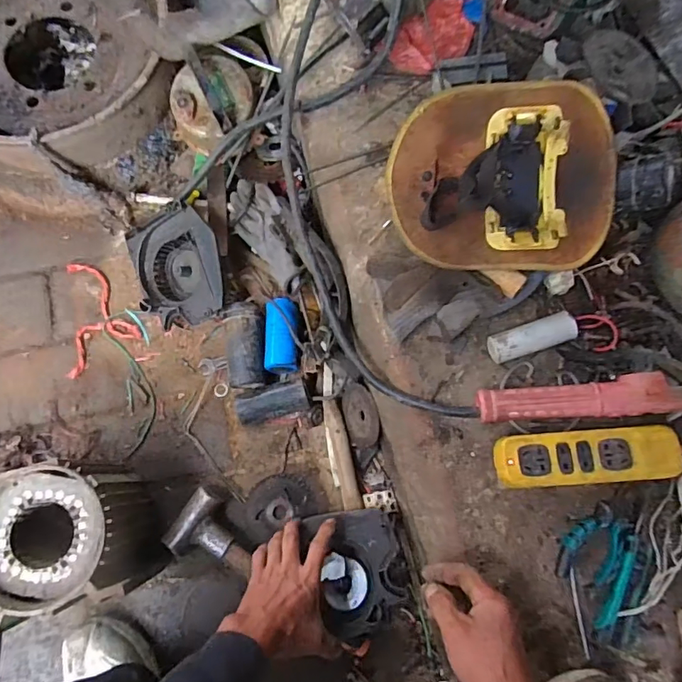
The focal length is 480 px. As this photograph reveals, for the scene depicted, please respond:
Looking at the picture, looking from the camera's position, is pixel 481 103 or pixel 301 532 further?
pixel 301 532

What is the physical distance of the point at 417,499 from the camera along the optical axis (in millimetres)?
609

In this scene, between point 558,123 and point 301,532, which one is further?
point 301,532

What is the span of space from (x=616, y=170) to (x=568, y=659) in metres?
0.535

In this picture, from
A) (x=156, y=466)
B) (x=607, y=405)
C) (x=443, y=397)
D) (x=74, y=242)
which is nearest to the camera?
(x=607, y=405)

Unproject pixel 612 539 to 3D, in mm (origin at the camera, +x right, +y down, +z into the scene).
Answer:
(295, 216, 536)

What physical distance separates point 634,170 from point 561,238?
0.337 ft

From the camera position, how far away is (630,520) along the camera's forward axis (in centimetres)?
54.4

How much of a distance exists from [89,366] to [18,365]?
0.115m

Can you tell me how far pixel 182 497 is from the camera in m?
0.694

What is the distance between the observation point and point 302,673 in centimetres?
65.7

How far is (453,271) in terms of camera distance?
0.568 metres

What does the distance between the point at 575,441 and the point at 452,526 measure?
0.553ft

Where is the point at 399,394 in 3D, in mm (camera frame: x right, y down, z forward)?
(72, 66, 599)

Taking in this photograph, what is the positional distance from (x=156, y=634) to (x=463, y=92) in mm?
806

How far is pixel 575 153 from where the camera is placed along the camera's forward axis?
566 millimetres

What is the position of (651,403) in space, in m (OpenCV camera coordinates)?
(0.332, 0.067, 0.531)

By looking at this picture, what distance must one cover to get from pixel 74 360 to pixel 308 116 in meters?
0.517

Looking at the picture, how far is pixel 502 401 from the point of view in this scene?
0.551 meters

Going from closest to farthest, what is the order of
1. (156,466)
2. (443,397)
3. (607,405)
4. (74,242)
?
(607,405) < (443,397) < (156,466) < (74,242)

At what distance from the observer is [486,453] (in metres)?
0.580

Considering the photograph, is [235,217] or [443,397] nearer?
[443,397]

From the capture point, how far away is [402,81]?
2.267 feet
